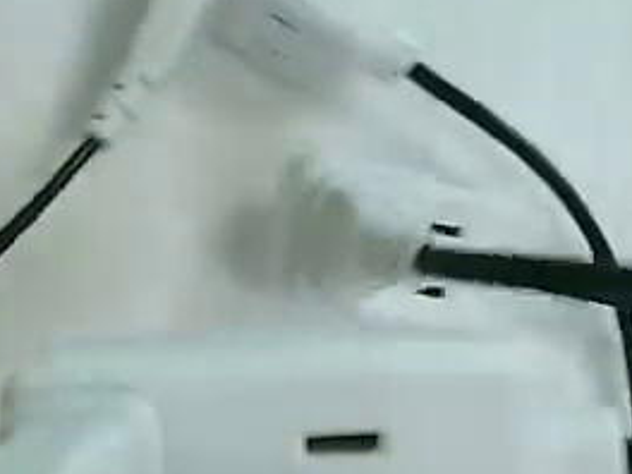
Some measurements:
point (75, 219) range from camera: 23 centimetres
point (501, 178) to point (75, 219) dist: 10 centimetres
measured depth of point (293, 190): 23 centimetres
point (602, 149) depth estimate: 26 centimetres
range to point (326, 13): 23 centimetres
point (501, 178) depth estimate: 25 centimetres
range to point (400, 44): 24 centimetres
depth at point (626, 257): 25 centimetres
